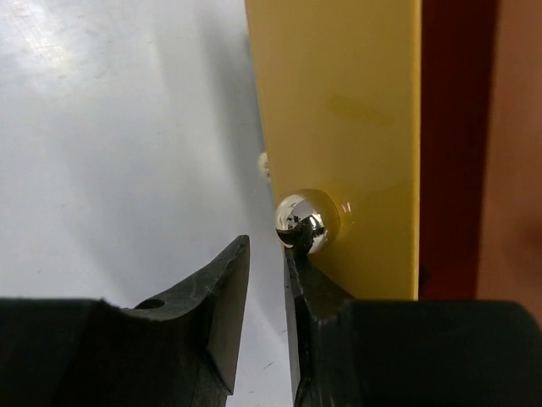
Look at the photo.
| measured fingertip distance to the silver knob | 4.6 cm |
